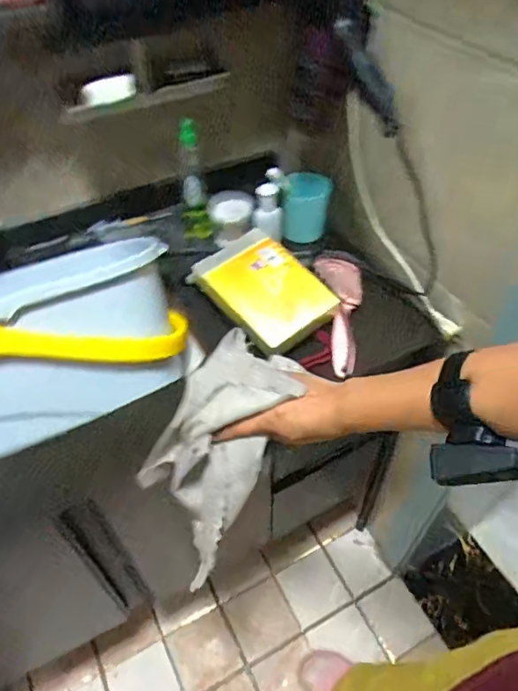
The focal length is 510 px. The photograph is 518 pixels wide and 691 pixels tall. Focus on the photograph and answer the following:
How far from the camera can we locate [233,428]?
534 millimetres

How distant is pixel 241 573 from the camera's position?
49.11 inches

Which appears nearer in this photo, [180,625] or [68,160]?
[68,160]

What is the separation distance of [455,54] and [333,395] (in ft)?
1.32

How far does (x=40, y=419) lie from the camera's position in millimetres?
666

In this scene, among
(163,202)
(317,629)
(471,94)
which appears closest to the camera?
(471,94)

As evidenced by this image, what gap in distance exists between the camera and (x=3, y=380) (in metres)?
0.62

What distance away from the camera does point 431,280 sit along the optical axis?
0.76m

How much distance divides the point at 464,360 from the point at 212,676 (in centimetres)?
106.9

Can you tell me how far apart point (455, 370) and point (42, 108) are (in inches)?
26.59

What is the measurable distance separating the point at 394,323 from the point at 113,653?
1.00 metres

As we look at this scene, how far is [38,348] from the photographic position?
612 mm

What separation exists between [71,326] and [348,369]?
438mm

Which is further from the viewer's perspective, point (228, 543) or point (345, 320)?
point (228, 543)

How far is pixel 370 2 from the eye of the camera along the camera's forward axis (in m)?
0.61

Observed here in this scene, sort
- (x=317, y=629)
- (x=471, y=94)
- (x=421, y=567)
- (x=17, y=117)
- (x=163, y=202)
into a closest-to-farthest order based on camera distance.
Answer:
(x=471, y=94) → (x=17, y=117) → (x=163, y=202) → (x=317, y=629) → (x=421, y=567)

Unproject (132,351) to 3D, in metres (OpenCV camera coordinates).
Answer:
(-0.166, 0.008, 0.662)

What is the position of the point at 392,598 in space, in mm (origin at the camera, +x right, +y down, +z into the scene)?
(332, 631, 1265)

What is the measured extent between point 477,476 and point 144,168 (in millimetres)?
668

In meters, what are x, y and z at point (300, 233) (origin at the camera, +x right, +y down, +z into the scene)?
(0.071, -0.190, 0.860)

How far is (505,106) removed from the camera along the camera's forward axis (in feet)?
2.02

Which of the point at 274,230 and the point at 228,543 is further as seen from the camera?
the point at 228,543

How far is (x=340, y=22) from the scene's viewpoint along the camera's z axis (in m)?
0.58
